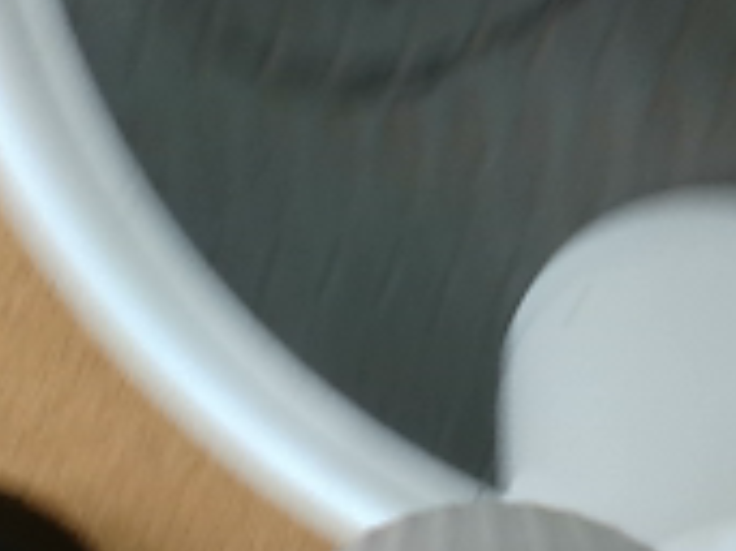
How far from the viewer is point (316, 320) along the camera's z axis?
0.22 m

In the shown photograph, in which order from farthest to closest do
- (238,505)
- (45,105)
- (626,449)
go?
(238,505) → (45,105) → (626,449)

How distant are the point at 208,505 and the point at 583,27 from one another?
0.34 metres

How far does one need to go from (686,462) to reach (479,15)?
7.4cm

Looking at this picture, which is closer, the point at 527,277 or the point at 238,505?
the point at 527,277

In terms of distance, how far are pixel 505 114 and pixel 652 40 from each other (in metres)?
0.02

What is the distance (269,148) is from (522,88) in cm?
4.1

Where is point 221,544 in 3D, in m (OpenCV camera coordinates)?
(-0.056, 0.102, 0.503)

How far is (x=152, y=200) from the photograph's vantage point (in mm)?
211

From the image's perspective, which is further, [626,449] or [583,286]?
[583,286]

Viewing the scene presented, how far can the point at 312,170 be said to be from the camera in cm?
20.7

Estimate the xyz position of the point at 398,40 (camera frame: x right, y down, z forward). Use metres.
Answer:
(0.004, -0.035, 0.195)

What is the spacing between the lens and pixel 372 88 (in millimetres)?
199

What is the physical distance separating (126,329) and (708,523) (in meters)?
0.10

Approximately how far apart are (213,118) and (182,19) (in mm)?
17

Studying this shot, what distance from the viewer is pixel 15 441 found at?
1.574ft

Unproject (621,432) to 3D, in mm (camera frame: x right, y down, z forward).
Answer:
(32, 20, 166)

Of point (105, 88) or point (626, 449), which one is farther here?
point (105, 88)

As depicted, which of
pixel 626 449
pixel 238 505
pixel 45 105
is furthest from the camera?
pixel 238 505

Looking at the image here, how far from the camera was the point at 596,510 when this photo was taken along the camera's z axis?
6.24 inches

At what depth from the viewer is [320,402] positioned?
231 millimetres

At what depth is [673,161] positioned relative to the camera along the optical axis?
20.3 cm

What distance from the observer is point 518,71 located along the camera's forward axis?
0.644ft
